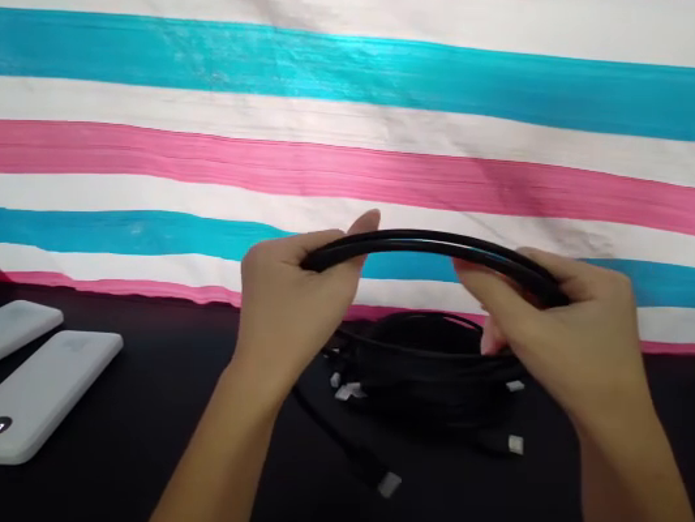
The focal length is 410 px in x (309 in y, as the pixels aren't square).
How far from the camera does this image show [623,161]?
1.242 feet

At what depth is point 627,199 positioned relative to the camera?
1.325ft

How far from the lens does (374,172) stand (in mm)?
397

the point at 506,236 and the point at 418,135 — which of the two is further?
the point at 506,236

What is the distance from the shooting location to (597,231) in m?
0.444

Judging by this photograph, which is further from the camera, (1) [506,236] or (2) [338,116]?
(1) [506,236]

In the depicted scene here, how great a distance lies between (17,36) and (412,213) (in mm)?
419

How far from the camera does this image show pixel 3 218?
492 mm

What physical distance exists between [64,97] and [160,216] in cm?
18.4

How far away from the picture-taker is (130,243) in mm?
509

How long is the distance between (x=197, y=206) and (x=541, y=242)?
38.0 centimetres

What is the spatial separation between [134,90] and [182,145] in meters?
0.075

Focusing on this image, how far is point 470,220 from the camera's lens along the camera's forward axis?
0.424m

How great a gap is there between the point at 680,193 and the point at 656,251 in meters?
0.097

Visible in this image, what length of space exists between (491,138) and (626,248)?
0.754ft

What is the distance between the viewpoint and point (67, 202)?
18.26 inches

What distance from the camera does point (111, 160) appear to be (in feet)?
1.360

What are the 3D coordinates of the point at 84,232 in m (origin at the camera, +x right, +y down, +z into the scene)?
(-0.314, -0.046, 0.501)

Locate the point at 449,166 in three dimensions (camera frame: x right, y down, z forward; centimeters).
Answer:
(9.9, -12.0, 38.3)

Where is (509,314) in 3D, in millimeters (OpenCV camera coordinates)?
(70, 30, 186)
